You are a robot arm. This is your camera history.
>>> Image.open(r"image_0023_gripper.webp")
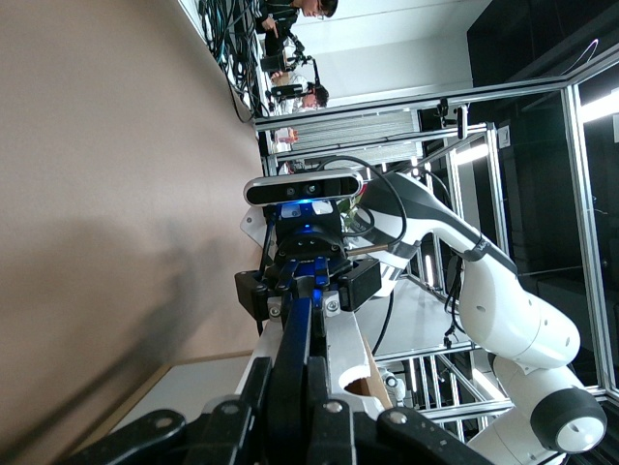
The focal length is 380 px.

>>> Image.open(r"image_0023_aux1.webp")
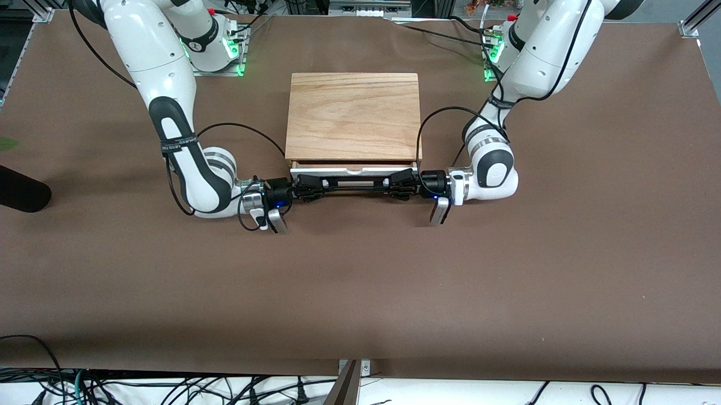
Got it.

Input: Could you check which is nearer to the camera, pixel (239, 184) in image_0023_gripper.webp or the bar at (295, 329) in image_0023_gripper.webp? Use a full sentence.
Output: Out of pixel (239, 184) in image_0023_gripper.webp and the bar at (295, 329) in image_0023_gripper.webp, closest to the camera is the bar at (295, 329) in image_0023_gripper.webp.
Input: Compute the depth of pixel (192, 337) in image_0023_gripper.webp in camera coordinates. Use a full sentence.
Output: From the lens, pixel (192, 337) in image_0023_gripper.webp is about 47.6 centimeters away.
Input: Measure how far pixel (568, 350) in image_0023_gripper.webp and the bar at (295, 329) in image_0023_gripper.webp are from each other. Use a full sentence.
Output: The distance separating pixel (568, 350) in image_0023_gripper.webp and the bar at (295, 329) in image_0023_gripper.webp is roughly 57.3 centimeters.
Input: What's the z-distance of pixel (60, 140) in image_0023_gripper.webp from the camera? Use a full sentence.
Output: The distance from the camera to pixel (60, 140) in image_0023_gripper.webp is 27.2 centimeters.
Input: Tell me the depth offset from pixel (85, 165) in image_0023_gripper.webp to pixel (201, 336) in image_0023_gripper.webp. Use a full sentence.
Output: The depth offset of pixel (201, 336) in image_0023_gripper.webp relative to pixel (85, 165) in image_0023_gripper.webp is 20.9 centimeters.
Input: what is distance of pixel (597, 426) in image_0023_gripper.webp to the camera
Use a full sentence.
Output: The photo places pixel (597, 426) in image_0023_gripper.webp at a depth of 53.6 centimeters.
